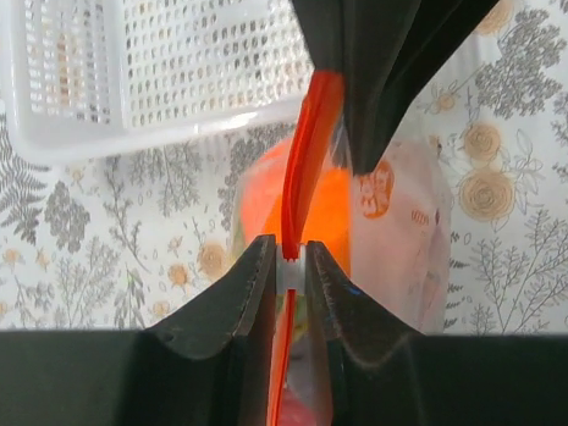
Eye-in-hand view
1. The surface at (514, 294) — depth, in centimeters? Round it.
Around 35 cm.
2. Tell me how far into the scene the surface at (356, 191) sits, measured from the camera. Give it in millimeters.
Around 165 mm.
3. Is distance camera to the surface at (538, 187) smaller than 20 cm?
No.
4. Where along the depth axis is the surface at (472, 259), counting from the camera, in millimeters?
Around 365 mm.
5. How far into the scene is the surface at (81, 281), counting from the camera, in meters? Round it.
Around 0.49 m.
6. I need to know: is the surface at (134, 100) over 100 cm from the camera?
No.
